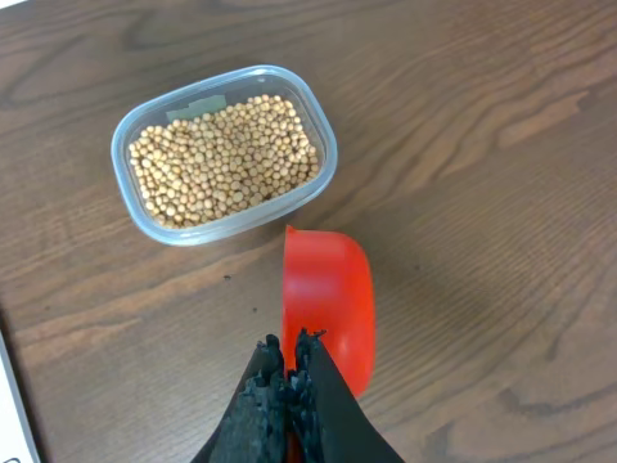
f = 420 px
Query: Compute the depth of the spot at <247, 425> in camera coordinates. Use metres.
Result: approx. 0.065 m
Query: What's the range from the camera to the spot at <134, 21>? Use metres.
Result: approx. 0.408 m
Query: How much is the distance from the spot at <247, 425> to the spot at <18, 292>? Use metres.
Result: approx. 0.345 m
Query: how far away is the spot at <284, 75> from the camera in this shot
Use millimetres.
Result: approx. 325 mm
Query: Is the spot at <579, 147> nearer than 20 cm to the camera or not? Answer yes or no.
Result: no
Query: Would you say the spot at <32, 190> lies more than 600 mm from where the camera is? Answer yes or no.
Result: no
